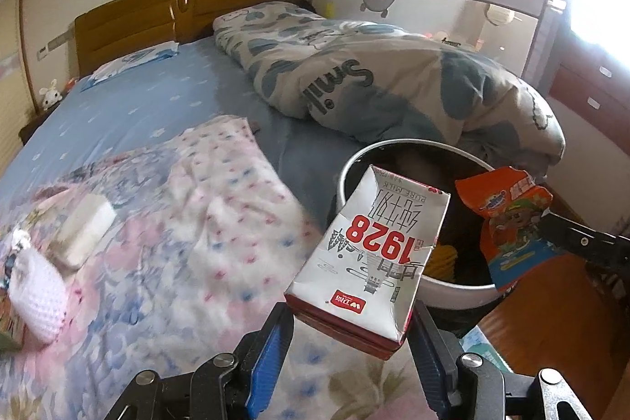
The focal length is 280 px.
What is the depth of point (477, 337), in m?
0.41
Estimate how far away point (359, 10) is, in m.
1.15
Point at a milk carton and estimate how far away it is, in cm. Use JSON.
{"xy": [374, 256], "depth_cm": 11.8}
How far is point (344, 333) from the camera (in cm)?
10.4
